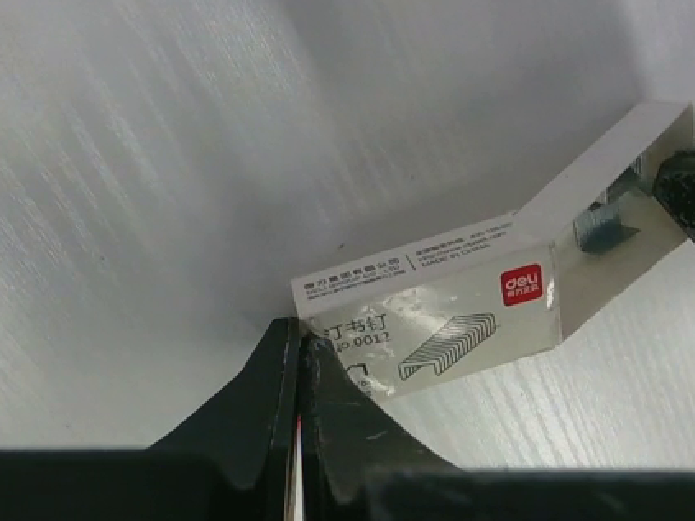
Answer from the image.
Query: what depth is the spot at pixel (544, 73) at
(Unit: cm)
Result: 14.9
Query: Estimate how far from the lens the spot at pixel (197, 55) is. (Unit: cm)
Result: 12.4
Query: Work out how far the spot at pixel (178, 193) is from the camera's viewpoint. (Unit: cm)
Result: 13.1
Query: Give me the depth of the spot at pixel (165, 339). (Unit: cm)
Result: 14.1
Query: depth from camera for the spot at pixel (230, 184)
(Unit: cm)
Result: 13.4
